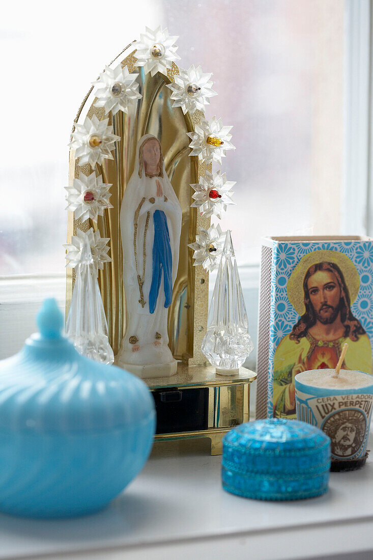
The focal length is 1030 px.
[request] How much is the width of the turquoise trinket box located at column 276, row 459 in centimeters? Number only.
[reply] 6.1
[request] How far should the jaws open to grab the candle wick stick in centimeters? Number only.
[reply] 0.3
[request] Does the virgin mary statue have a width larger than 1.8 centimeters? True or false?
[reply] true
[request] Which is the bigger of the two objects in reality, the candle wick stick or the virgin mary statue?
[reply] virgin mary statue
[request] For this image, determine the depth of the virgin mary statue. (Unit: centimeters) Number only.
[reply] 66.1
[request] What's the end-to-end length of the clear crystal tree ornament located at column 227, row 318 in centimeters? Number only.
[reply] 9.4
